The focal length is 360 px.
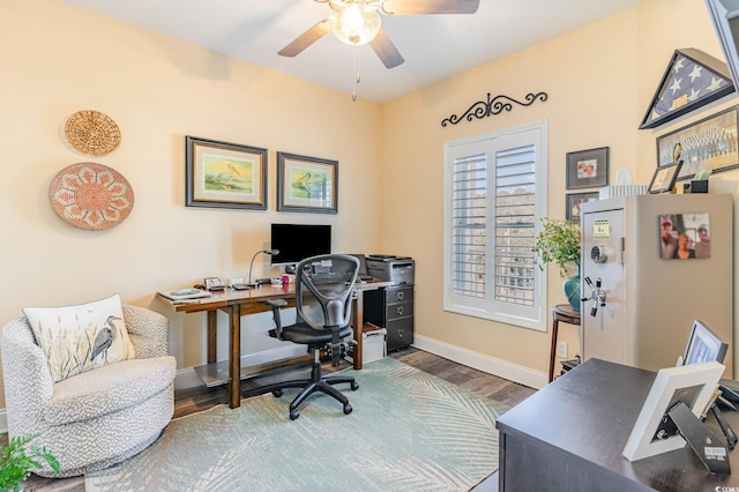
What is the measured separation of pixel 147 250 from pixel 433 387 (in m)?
2.54

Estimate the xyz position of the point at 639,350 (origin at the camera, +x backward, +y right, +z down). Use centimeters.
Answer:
(-157, 117, 45)

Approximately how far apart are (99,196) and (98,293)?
701 mm

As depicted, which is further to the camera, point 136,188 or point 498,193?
point 498,193

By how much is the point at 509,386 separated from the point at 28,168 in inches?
152

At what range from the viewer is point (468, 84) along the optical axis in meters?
3.47

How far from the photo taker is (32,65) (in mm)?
2375

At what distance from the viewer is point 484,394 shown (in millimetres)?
2859

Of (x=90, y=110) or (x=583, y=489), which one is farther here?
(x=90, y=110)

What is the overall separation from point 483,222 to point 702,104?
5.86 ft

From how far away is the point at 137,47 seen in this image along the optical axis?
9.04 ft

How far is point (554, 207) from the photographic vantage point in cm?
288

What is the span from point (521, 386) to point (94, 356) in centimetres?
310

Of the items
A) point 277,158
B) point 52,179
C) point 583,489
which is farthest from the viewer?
point 277,158

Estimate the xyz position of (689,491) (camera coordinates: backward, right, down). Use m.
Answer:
(-0.72, 0.64, 0.49)

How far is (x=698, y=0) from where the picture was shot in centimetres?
183

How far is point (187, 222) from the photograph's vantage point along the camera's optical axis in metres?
3.01

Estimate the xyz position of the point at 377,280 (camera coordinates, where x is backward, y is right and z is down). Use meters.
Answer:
(-3.72, 0.08, 0.35)

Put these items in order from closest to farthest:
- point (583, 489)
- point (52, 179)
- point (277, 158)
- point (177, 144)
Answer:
1. point (583, 489)
2. point (52, 179)
3. point (177, 144)
4. point (277, 158)

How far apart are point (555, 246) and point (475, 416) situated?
50.8 inches

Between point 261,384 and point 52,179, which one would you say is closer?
point 52,179

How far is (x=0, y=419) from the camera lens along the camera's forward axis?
2.29 m

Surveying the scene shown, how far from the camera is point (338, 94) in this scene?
3.97m
